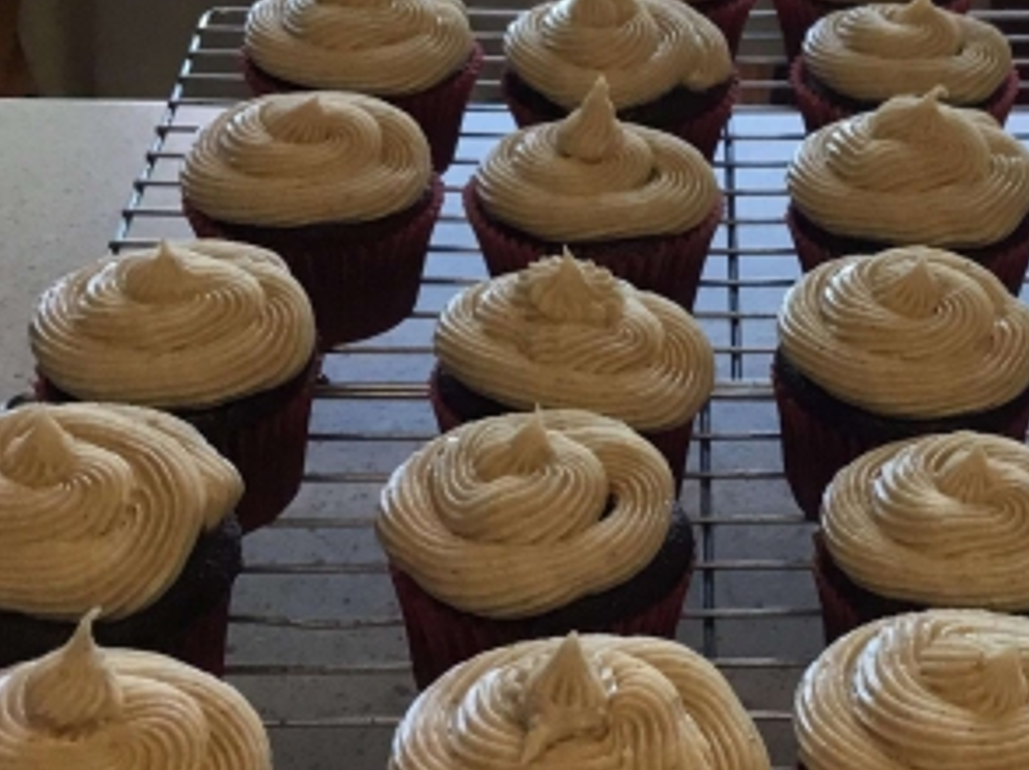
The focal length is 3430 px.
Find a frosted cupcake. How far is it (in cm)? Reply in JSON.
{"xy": [61, 540], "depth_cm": 70.8}
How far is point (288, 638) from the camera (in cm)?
75.5
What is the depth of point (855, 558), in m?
0.726
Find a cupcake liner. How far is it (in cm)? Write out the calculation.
Pixel: (344, 264)
Edges: (190, 225), (421, 274)
Apparent size = √((421 - 190)² + (274 - 225)²) = 236 px
Actual size ≈ 5.9 cm
Depth = focal length × actual size / apparent size = 3430 × 5.9 / 236 = 85.8 cm
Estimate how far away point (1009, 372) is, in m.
0.789
